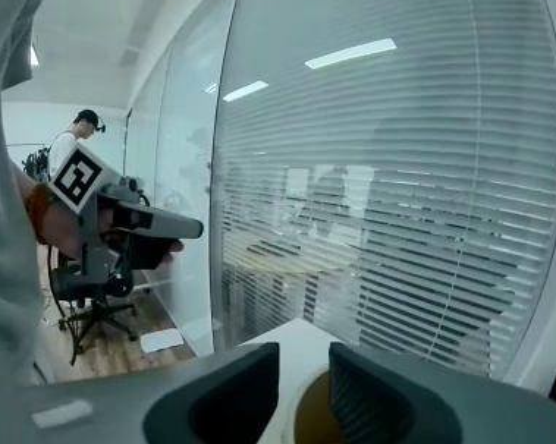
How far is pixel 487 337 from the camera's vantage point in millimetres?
296

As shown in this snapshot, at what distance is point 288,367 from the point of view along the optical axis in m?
0.410

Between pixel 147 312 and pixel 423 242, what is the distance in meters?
2.182

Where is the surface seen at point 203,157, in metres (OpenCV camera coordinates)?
(-0.360, -0.309, 1.038)

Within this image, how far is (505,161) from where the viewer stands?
0.957 feet

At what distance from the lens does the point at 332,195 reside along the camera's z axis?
56.9 centimetres

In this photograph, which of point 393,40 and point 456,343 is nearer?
point 456,343

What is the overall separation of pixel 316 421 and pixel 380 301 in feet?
1.187

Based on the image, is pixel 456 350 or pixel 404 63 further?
pixel 404 63

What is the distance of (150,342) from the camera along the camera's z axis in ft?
4.664

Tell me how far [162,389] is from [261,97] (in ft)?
2.774

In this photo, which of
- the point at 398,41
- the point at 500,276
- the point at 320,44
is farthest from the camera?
the point at 320,44

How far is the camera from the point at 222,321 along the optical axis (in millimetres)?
1051

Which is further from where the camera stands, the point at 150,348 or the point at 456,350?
the point at 150,348

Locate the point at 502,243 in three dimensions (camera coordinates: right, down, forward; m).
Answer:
(0.430, 0.037, 0.303)

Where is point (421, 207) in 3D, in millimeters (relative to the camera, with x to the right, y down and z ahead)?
(307, -35, 418)

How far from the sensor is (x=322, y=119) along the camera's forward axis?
1.890 feet

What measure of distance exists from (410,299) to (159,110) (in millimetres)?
2056

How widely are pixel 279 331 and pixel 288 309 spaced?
17.3 cm

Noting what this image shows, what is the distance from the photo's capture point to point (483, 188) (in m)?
0.327

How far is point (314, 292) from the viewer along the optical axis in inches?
24.55

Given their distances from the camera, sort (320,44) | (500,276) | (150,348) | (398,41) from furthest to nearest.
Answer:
(150,348), (320,44), (398,41), (500,276)

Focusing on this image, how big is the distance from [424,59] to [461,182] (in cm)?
29.4
